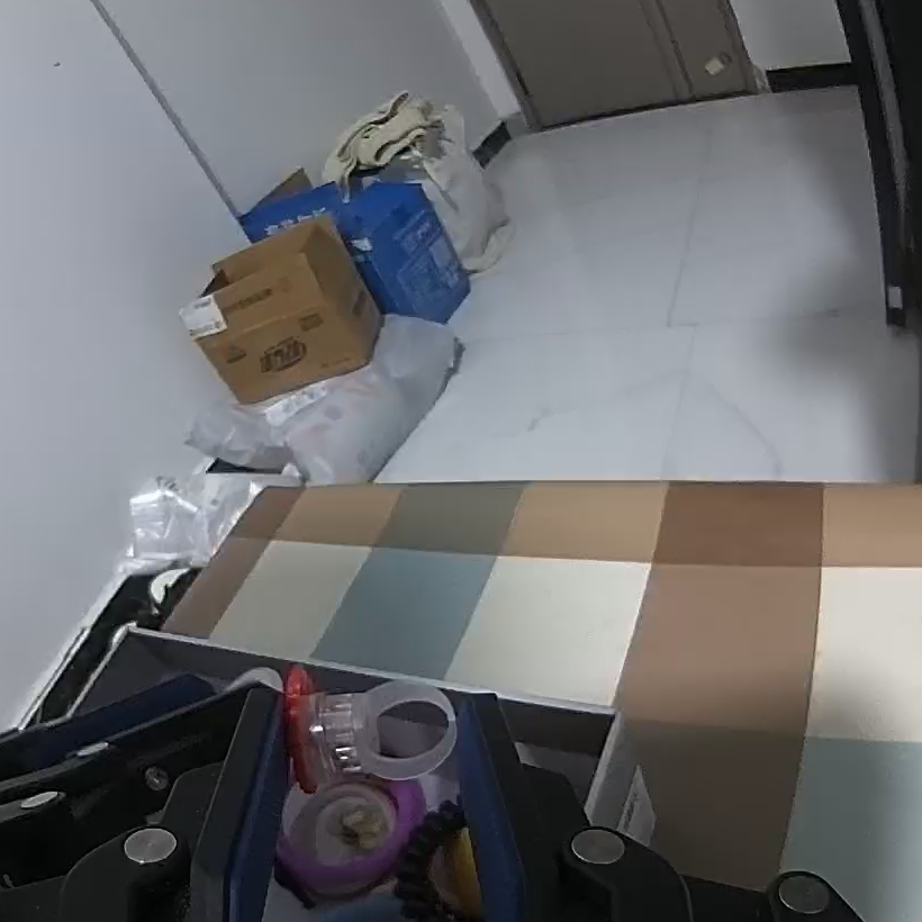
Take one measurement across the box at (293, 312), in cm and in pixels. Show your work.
Actual size: about 29.0 cm
Edge pixels: (206, 357), (360, 278)
Size in pixels = sqrt((360 - 206)^2 + (357 - 278)^2) = 173 px
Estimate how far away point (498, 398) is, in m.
1.10
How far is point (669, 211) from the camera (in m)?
1.30
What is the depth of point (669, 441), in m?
0.86
